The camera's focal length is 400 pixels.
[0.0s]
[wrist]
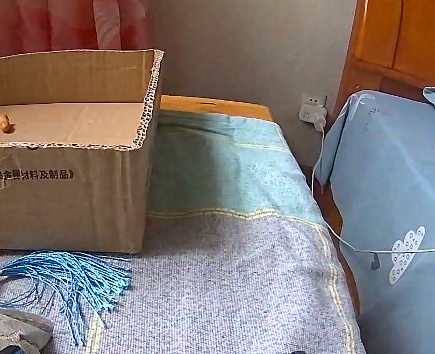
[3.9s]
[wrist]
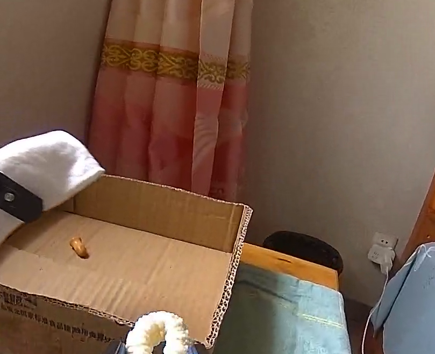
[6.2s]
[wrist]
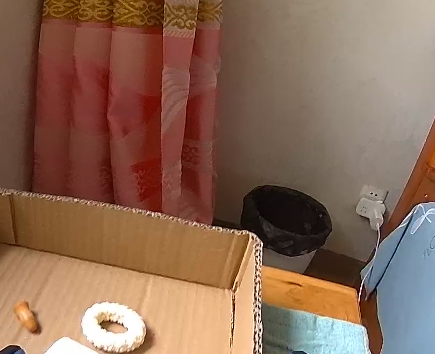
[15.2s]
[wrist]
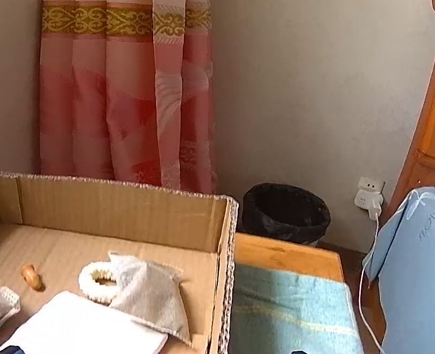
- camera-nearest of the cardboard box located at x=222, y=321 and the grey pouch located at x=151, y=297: The cardboard box.
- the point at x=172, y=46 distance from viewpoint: 78.2 centimetres.
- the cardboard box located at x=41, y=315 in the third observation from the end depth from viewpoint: 23.3 centimetres.
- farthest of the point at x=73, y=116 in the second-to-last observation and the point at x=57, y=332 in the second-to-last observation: The point at x=73, y=116 in the second-to-last observation.
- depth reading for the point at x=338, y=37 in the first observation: 121.1 centimetres.
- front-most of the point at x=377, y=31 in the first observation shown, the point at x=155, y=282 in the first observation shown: The point at x=155, y=282 in the first observation shown.
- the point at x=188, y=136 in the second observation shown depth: 92.1 centimetres.
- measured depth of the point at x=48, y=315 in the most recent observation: 27.1 centimetres.
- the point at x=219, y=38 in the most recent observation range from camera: 110.2 centimetres.
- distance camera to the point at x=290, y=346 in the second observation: 35.0 centimetres.
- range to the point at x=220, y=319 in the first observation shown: 21.5 centimetres.
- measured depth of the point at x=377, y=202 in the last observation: 121.5 centimetres.
